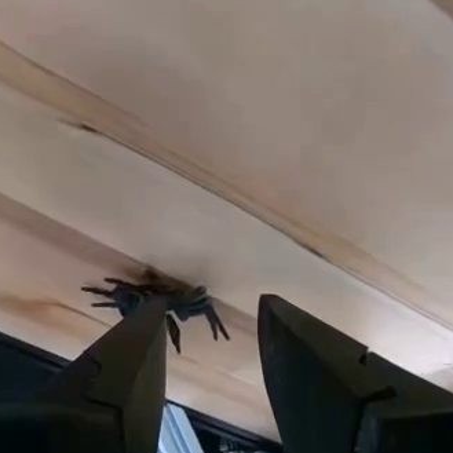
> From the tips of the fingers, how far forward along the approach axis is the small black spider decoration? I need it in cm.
1.9 centimeters
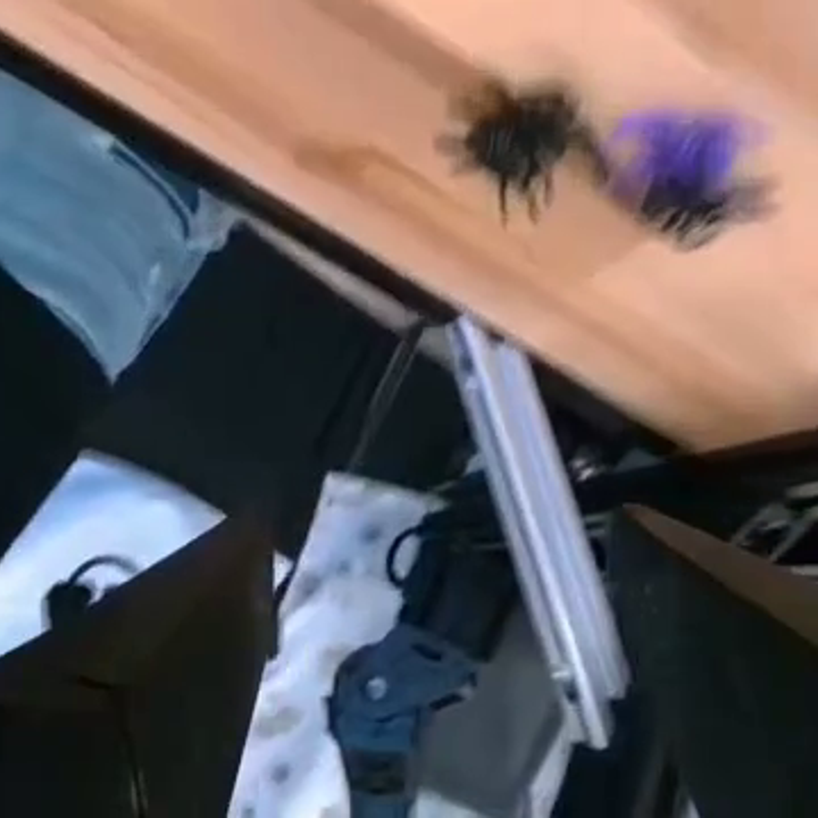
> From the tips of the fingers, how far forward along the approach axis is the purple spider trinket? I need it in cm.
7.0 centimeters
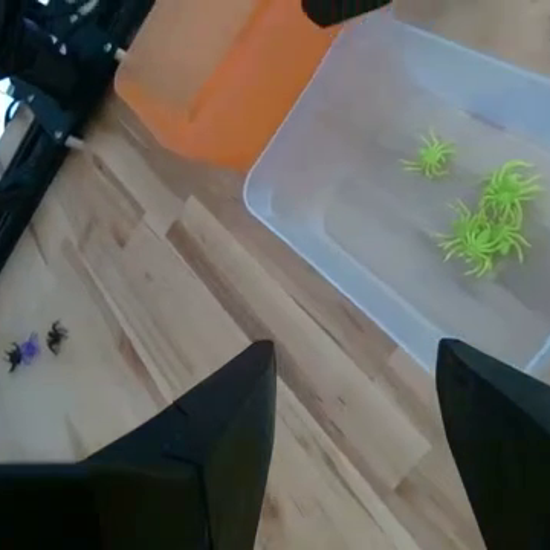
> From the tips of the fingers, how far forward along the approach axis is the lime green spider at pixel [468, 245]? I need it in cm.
16.6 centimeters
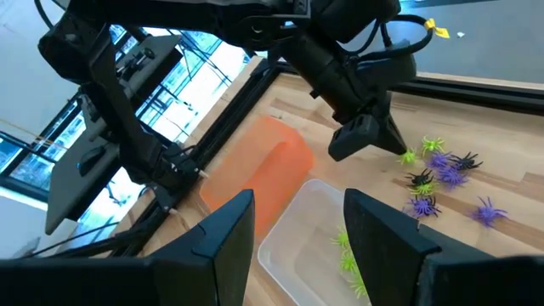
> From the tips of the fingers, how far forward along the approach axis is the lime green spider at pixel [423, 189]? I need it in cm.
20.0 centimeters
